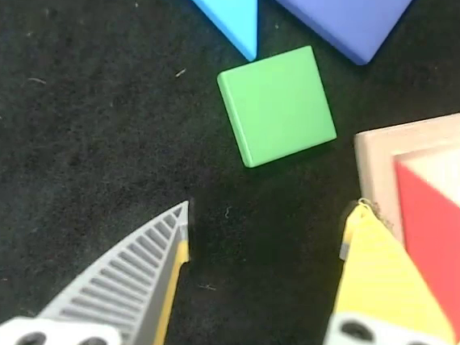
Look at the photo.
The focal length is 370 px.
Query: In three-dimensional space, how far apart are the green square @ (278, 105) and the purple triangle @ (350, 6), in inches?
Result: 1.7 in
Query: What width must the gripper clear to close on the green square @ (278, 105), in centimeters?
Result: 3.5 cm
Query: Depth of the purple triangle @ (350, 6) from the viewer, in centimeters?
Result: 13.1 cm
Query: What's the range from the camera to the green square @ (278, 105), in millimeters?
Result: 131 mm
